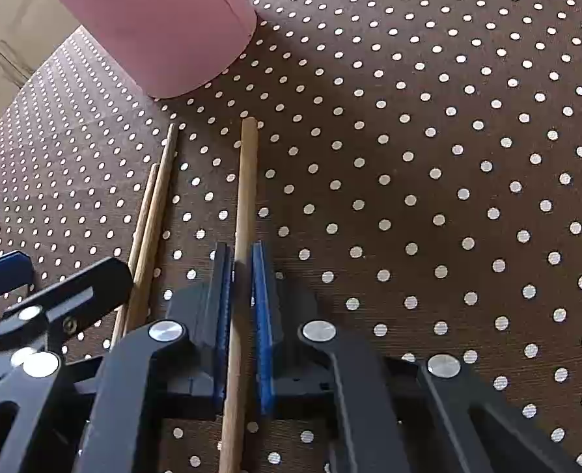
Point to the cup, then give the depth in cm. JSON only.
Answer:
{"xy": [143, 6], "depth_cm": 14.7}

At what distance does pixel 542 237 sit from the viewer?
0.10 m

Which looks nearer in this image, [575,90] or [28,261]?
[575,90]

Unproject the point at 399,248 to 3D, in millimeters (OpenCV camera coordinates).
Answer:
(33, 5, 119)

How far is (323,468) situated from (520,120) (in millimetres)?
124

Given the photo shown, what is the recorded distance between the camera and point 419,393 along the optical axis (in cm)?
7.5

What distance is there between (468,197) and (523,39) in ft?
0.24

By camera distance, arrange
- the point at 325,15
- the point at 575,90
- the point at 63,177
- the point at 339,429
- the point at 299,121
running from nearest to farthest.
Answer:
1. the point at 339,429
2. the point at 575,90
3. the point at 299,121
4. the point at 325,15
5. the point at 63,177

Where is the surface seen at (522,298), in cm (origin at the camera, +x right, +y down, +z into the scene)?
(6.4, 2.0, 9.8)

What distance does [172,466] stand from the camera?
116 mm

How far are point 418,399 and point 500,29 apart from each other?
141mm

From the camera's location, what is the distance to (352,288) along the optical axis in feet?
0.39

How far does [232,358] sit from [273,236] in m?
0.04

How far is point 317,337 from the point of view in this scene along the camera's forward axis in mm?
85

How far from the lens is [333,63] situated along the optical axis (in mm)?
161

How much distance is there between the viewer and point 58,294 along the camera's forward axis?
112mm

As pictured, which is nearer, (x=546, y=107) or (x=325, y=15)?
(x=546, y=107)

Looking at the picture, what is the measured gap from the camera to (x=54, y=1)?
686mm
